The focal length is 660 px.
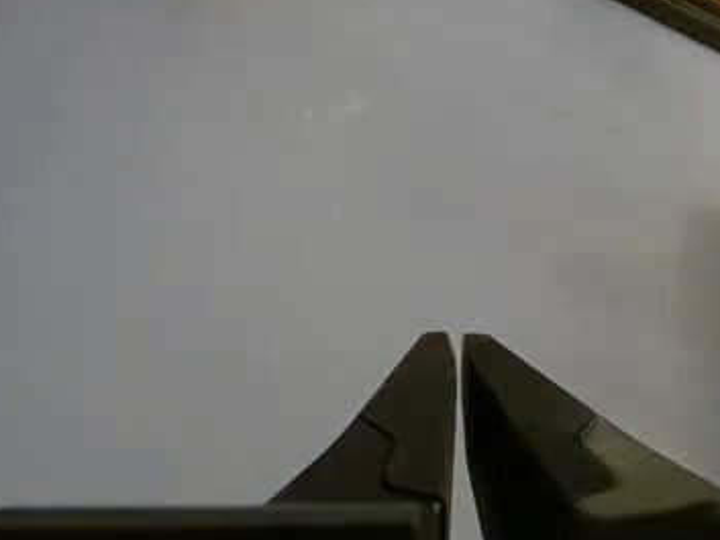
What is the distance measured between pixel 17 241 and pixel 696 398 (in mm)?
325

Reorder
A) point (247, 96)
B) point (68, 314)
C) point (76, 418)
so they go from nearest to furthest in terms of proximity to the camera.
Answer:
point (76, 418)
point (68, 314)
point (247, 96)

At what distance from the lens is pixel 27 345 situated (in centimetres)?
25.3

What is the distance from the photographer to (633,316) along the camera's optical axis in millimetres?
352

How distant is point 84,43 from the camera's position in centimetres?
35.2

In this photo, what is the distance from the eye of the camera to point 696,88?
527 mm

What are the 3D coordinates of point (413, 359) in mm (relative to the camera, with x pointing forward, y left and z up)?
(94, -8, -13)

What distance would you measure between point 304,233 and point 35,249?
114mm

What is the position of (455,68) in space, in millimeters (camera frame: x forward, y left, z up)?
(438, -64, 135)

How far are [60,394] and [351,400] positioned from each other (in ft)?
0.358

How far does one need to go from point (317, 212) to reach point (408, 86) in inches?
5.05

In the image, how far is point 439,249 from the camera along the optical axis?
1.116ft

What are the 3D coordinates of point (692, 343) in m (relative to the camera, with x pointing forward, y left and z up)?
(0.354, -0.183, -0.040)

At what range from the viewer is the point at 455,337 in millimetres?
311

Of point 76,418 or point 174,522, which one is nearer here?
point 174,522

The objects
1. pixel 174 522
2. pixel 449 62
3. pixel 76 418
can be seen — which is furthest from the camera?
pixel 449 62

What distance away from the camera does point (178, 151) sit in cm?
32.8

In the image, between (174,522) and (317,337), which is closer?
(174,522)

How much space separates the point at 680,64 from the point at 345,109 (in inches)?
13.10

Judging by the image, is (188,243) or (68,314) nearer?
(68,314)

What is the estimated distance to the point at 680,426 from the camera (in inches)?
12.52

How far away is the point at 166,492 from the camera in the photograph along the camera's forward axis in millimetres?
238

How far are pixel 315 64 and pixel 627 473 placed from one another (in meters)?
0.369
